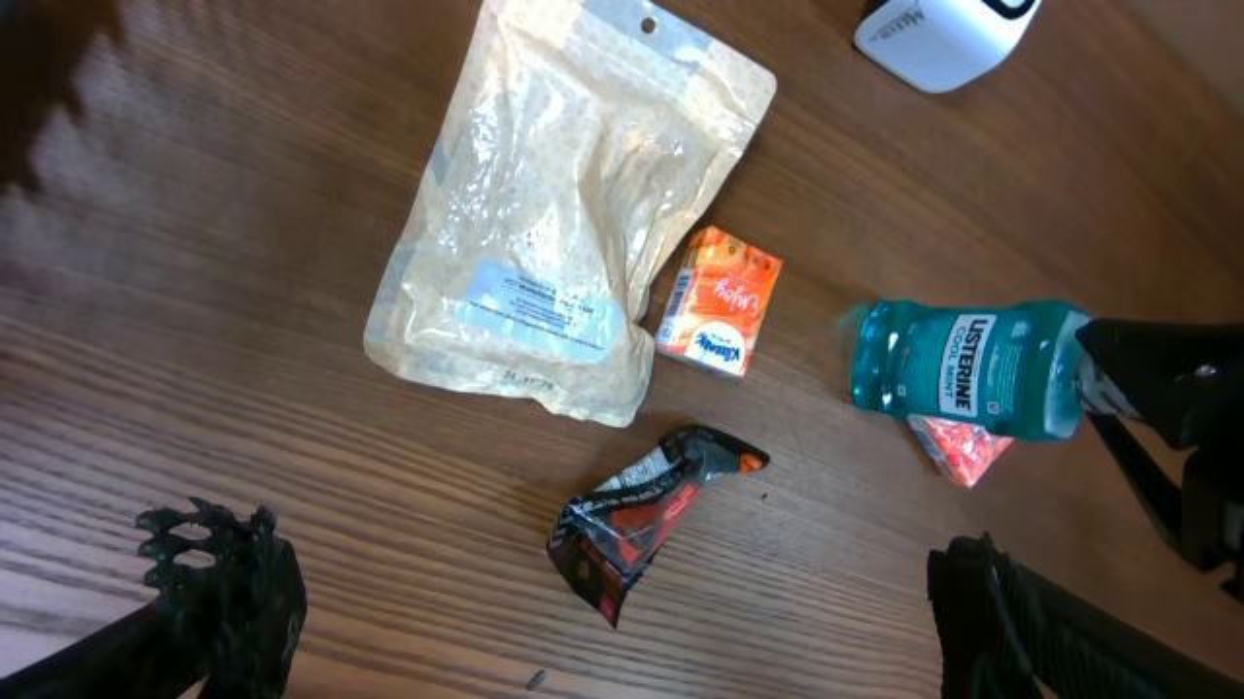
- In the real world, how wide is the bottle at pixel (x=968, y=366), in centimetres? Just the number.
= 6.4
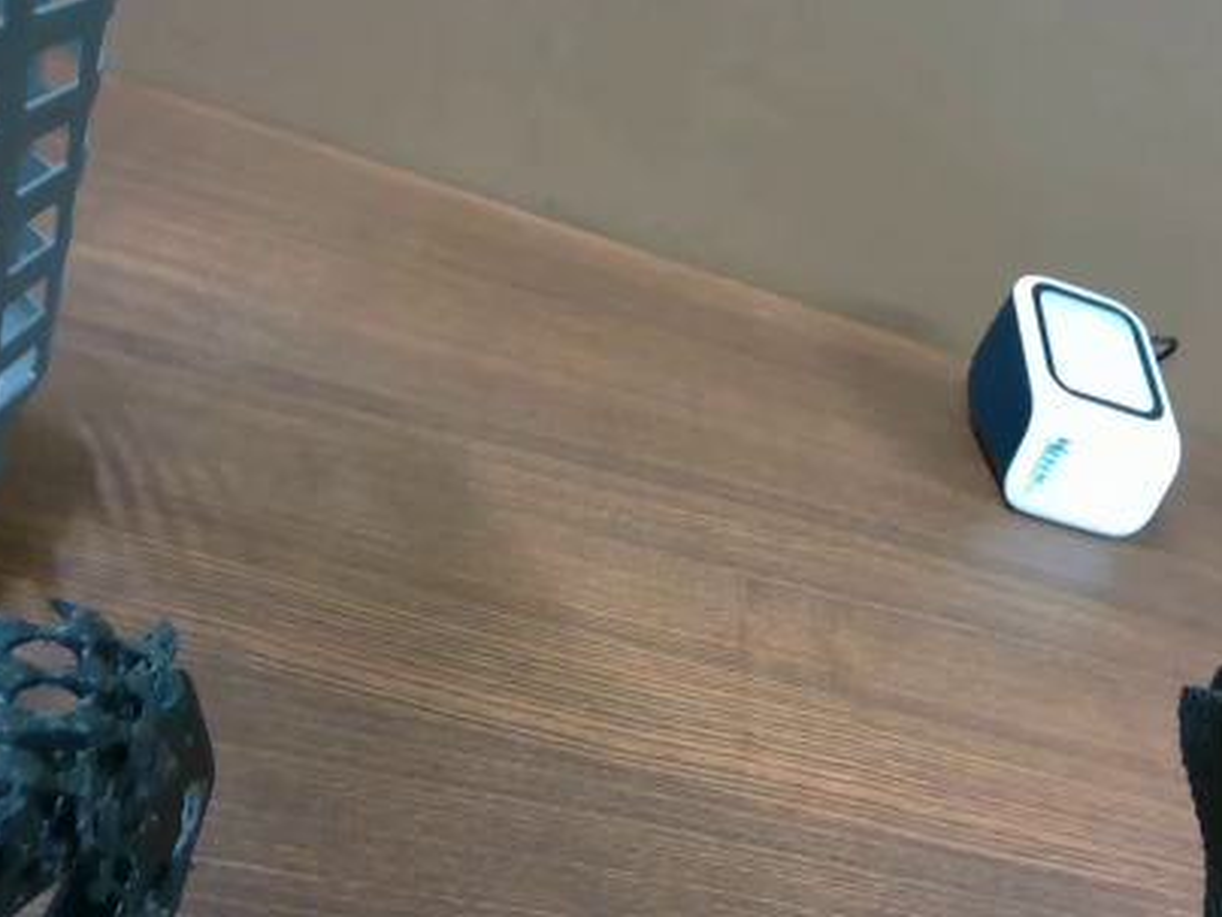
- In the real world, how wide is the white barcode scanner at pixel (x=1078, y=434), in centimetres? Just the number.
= 11.4
